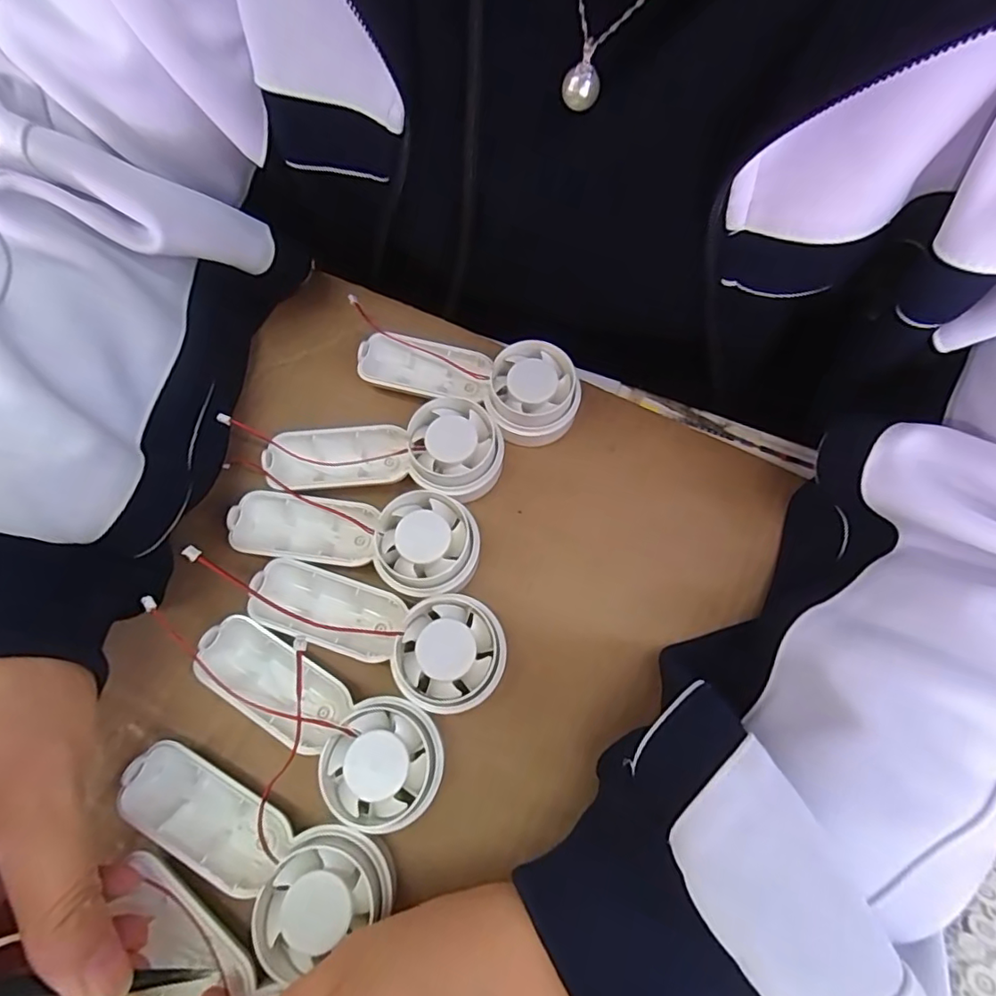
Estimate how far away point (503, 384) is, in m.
0.262
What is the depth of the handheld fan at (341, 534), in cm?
24.8
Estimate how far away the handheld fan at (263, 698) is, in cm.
21.9
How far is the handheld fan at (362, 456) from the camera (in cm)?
26.1
